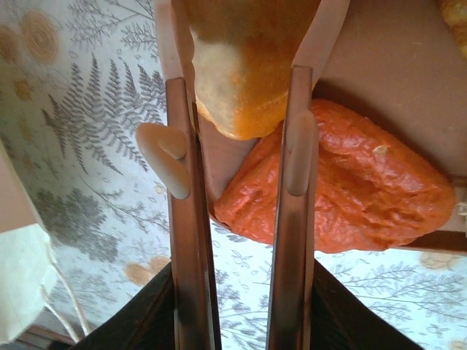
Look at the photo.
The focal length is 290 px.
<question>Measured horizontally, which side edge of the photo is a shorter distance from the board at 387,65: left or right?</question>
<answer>Right.</answer>
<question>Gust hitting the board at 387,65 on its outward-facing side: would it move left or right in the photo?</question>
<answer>Left.</answer>
